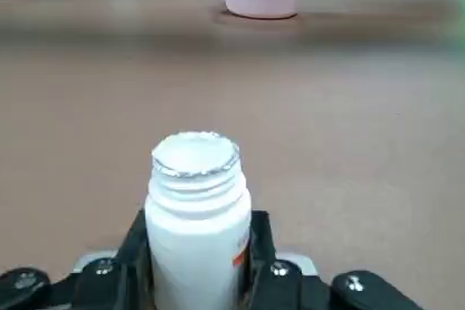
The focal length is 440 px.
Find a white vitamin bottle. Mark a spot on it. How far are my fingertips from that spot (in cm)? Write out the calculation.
Where the fingertips would meet: pixel (204, 232), depth ≈ 15.6 cm
White vitamin bottle: pixel (197, 208), depth ≈ 12.2 cm
Ahead = object depth − fingertip depth = 12.2 − 15.6 = -3.4 cm
Right of the fingertips ≈ 0.0 cm
Down from the fingertips ≈ -1.8 cm
Total distance = √(ahead² + right² + down²) = √((-3.4)² + 0.0² + (-1.8)²) = 3.8 cm
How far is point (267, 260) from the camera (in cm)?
11.5
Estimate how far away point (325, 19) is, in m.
0.571
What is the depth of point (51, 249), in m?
0.170
